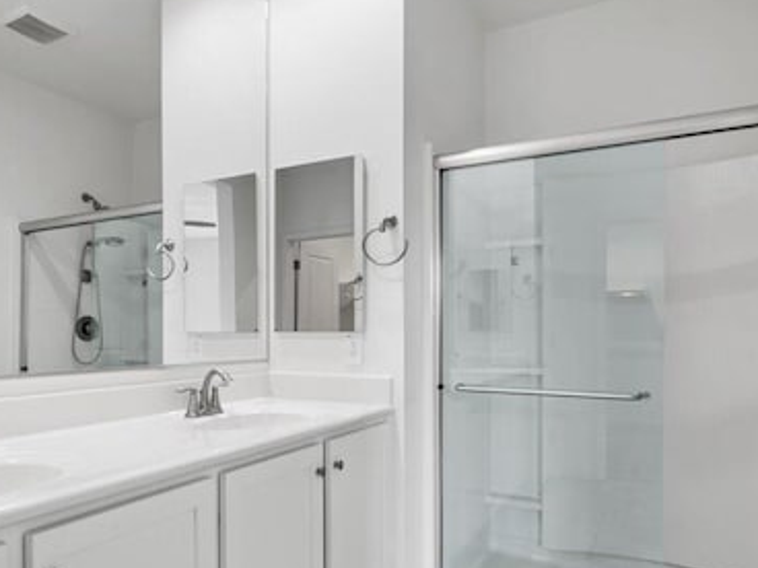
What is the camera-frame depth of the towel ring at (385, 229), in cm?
201.6
